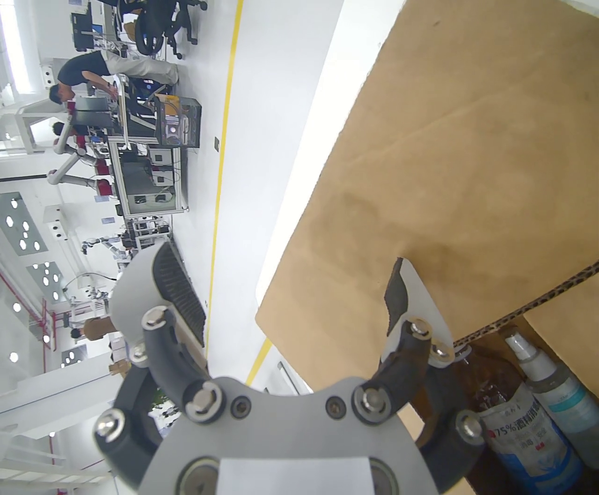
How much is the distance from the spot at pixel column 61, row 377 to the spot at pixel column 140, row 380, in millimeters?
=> 7414 mm
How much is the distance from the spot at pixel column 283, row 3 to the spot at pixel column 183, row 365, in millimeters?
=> 1707 mm
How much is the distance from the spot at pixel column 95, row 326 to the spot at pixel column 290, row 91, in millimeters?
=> 4875 mm
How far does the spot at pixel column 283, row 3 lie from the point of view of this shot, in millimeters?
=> 1108 mm
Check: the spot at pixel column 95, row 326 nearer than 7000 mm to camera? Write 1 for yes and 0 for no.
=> 1
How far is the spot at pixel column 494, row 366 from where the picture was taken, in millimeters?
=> 205 mm
